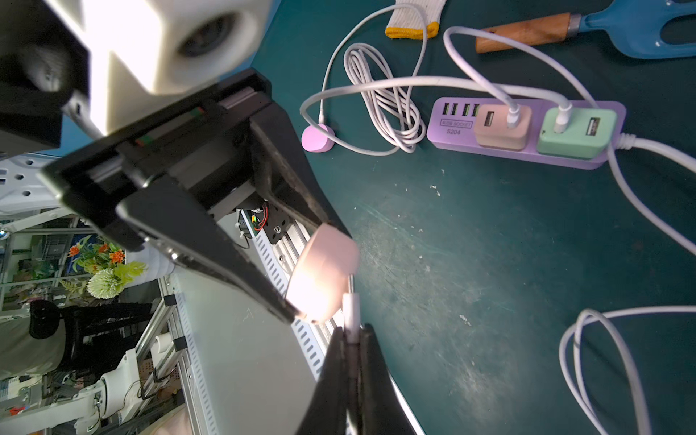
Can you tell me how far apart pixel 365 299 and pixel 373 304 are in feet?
0.046

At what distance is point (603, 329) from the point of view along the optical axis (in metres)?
0.217

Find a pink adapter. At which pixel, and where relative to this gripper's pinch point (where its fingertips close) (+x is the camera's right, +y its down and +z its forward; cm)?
(502, 129), offset (13.0, -10.8, 11.1)

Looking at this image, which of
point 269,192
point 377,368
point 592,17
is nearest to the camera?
point 377,368

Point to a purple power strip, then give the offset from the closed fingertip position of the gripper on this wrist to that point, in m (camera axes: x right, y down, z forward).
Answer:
(452, 127), offset (0.116, -0.129, 0.179)

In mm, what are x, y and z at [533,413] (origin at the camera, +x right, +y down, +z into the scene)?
(182, 193, 240)

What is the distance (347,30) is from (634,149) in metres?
0.392

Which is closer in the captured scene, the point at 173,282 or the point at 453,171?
the point at 453,171

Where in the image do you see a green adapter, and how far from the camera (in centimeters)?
(576, 132), 18.1 centimeters

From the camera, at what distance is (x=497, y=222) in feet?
0.882

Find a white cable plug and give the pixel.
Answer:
(351, 305)

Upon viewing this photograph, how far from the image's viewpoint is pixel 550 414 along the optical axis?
0.233 m

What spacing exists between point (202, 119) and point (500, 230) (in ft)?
0.941

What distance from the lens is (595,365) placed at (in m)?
0.218

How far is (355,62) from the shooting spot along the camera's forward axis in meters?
0.346

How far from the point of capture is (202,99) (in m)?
0.115

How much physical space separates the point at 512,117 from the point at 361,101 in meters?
0.240

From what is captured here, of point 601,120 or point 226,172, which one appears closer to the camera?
point 226,172

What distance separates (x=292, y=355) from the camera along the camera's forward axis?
1.408 feet

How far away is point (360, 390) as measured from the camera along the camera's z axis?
7.5cm

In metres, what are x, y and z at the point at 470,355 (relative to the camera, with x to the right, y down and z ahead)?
(0.138, 0.159, 0.275)
